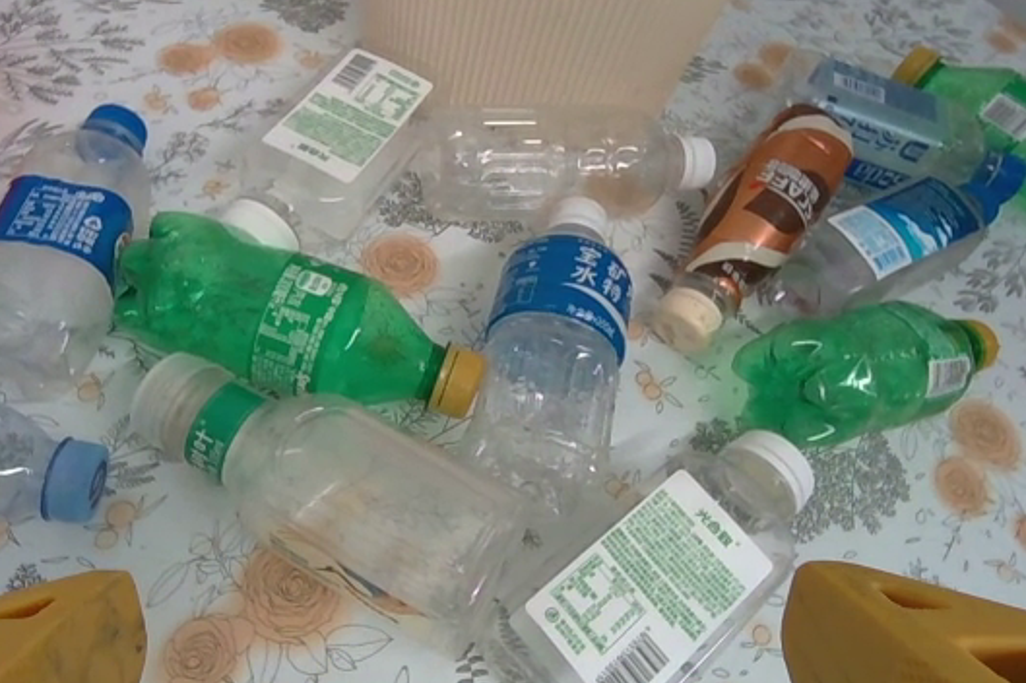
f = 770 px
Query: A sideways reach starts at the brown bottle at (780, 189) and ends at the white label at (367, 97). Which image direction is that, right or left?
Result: left
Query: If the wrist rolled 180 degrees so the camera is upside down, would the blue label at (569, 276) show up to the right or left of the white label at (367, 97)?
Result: left
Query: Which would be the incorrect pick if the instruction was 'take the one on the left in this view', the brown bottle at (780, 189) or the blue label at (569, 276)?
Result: the brown bottle
